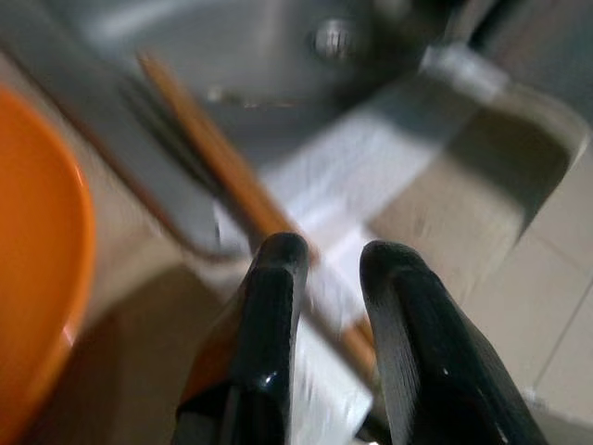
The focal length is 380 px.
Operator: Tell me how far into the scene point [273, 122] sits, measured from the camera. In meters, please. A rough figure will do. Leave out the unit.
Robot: 0.18
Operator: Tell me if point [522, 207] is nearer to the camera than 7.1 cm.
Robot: no
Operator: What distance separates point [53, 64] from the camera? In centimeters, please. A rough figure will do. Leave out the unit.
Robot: 18
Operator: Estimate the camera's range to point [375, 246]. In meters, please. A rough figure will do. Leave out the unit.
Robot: 0.10
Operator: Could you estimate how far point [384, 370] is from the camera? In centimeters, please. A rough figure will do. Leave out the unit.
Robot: 8
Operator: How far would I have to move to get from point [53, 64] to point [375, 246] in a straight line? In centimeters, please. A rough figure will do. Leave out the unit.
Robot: 18
